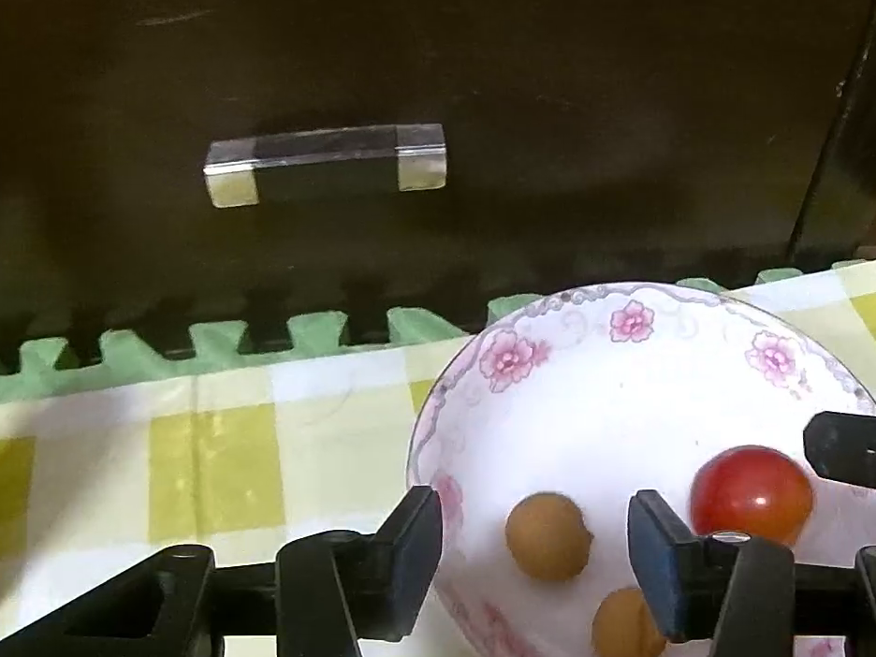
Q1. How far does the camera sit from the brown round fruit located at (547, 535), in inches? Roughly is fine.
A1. 9 in

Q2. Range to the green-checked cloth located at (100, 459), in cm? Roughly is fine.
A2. 24 cm

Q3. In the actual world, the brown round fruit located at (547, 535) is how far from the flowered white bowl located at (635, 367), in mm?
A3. 96 mm

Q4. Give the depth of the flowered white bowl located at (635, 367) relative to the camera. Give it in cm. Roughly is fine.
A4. 29 cm

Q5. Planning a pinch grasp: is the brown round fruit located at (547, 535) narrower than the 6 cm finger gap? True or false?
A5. true

